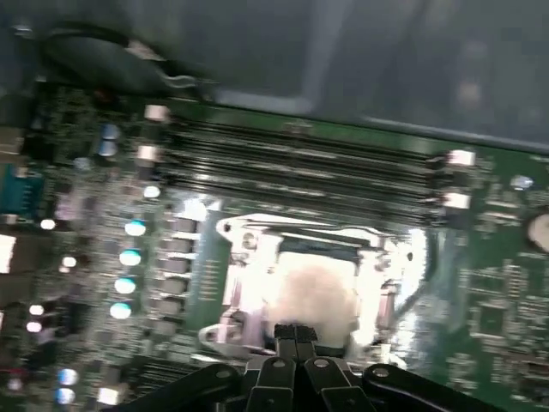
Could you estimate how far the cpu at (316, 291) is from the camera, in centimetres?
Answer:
About 16.7 cm.
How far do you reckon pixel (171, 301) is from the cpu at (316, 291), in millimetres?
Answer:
Around 73 mm, point to point.
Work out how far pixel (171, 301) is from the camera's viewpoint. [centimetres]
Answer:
Maybe 17.1 cm.
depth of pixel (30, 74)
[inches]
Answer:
I'd say 5.7 in.
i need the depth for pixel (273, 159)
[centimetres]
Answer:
It's about 17.9 cm away.
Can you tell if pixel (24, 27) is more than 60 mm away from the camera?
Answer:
yes
